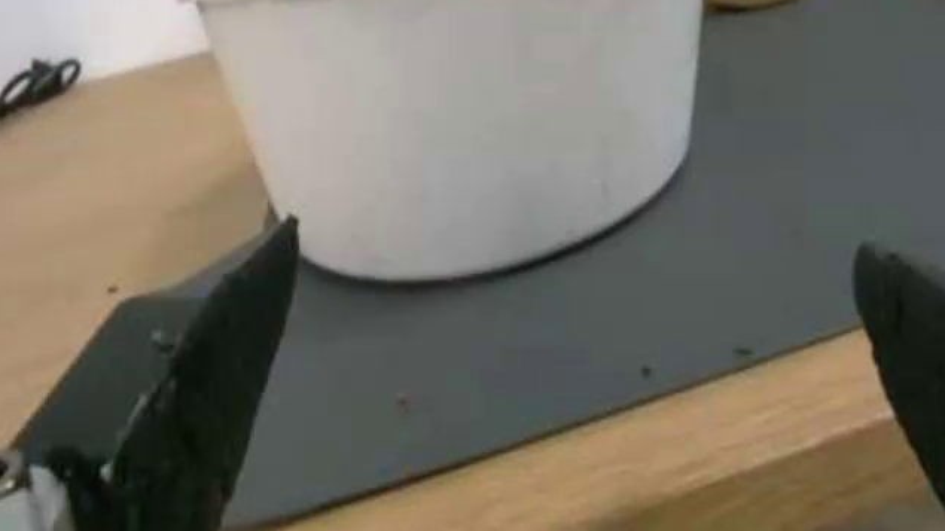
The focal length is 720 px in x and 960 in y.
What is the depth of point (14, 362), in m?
0.281
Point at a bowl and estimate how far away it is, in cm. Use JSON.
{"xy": [473, 69], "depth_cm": 22.0}
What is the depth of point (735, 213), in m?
0.268
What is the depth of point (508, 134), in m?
0.232
